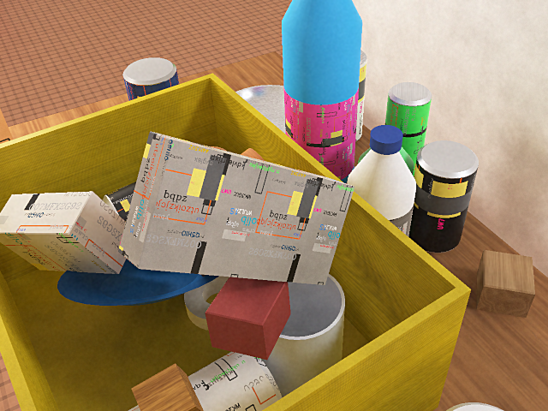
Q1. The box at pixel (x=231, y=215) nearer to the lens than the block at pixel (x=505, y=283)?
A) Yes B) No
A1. A

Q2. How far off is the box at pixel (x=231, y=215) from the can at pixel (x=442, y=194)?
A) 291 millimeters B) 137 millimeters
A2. A

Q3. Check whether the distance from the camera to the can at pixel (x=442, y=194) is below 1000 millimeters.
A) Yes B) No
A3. A

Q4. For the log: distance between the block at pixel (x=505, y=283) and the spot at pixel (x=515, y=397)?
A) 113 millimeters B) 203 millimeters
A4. A

